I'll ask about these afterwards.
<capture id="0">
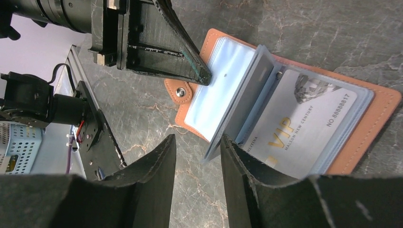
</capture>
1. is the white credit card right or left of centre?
right
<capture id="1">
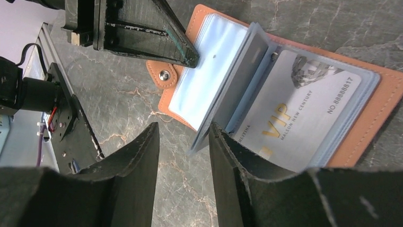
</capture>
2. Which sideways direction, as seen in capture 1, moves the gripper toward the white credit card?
right
